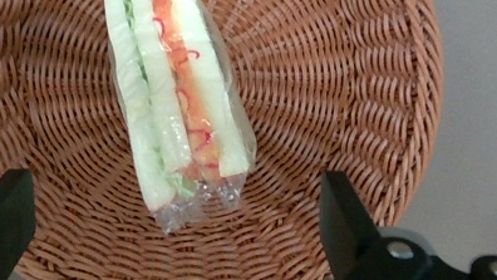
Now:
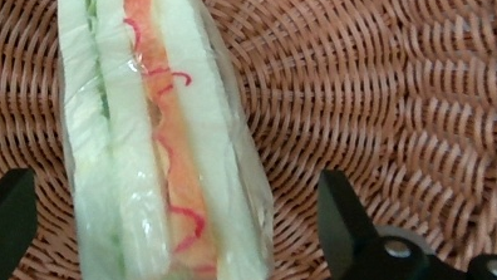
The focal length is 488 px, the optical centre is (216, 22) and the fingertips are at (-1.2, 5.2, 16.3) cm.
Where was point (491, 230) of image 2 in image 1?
[412, 164]
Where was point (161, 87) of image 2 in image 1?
[180, 59]
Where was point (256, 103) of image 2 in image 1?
[245, 82]
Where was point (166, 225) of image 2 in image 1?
[187, 138]
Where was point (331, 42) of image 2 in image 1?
[298, 35]
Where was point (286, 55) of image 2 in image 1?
[265, 46]
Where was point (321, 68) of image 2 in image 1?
[291, 55]
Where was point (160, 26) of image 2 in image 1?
[178, 22]
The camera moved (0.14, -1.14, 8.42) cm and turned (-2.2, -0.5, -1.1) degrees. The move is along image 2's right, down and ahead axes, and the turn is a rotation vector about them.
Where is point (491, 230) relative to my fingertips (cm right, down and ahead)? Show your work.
Same point in image 1: (412, 164)
Lens distortion: small
Without the rotation = (412, 164) rotated by (2.2, 0.5, 1.1) degrees = (412, 148)
Parallax in y = 148 − 230 = -82 px
Pixels from centre = 148 − 22 = 126 px
Depth = (focal length × move down − pixels from centre × move ahead) ÷ parallax = (488 × (-1.14) − 126 × 8.42) ÷ (-82) = (-556.32 − 1060.92) ÷ (-82) = -1617.24 ÷ (-82) = 19.7 cm
Right of the camera = (x − centre x) × depth ÷ focal length = (491 − 216) × 19.7 ÷ 488 = 11.1 cm
Down from the camera = (y − centre y) × depth ÷ focal length = (230 − 22) × 19.7 ÷ 488 = 8.4 cm
Offset = (right, down, depth) − fingertips = (11.1, 8.4, 19.7) − (-1.2, 5.2, 16.3) = (12.3, 3.2, 3.4) cm
Between the fingers? no
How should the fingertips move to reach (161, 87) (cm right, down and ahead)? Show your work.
Same point in image 1: (180, 59)
Lens distortion: small
Without the rotation = (180, 59) rotated by (2.2, 0.5, 1.1) degrees = (184, 40)
Parallax in y = 40 − 87 = -47 px
Pixels from centre = 40 − 22 = 18 px
Depth = (focal length × move down − pixels from centre × move ahead) ÷ parallax = (488 × (-1.14) − 18 × 8.42) ÷ (-47) = (-556.32 − 151.56) ÷ (-47) = -707.88 ÷ (-47) = 15.1 cm
Right of the camera = (x − centre x) × depth ÷ focal length = (161 − 216) × 15.1 ÷ 488 = -1.7 cm
Down from the camera = (y − centre y) × depth ÷ focal length = (87 − 22) × 15.1 ÷ 488 = 2.0 cm
Offset = (right, down, depth) − fingertips = (-1.7, 2.0, 15.1) − (-1.2, 5.2, 16.3) = (-0.5, -3.2, -1.2) cm
Between the fingers? no
